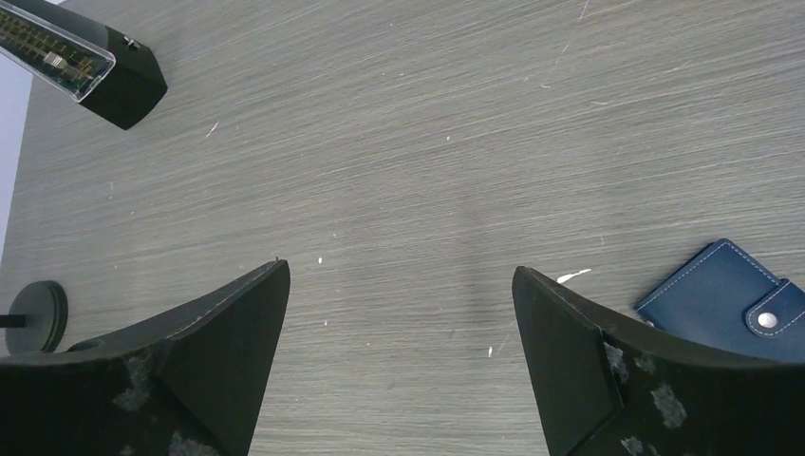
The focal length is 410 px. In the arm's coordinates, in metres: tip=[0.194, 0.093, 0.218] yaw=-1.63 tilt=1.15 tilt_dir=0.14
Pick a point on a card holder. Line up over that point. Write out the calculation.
Card holder: pixel (736, 299)
Spot straight below the gripper: (503, 303)
Offset right in the picture ≈ 0.154 m
Offset up in the picture ≈ 0.000 m
Picture right, in the arm's axes = (cos(yaw), sin(yaw)) = (cos(-1.63), sin(-1.63)) = (-0.059, -0.998)
Picture up, in the arm's axes = (-sin(yaw), cos(yaw)) = (0.998, -0.059)
Move = offset right · picture right + offset up · picture up = 0.154 · (-0.059, -0.998) + 0.000 · (0.998, -0.059) = (-0.009, -0.154) m
Goal = tip + move = (0.194, 0.093) + (-0.009, -0.154) = (0.185, -0.061) m
Length of the move = √((-0.009)² + (-0.154)²) = 0.154 m
Lined up already (within 0.02 m)? 0.154 ≥ 0.02, so no
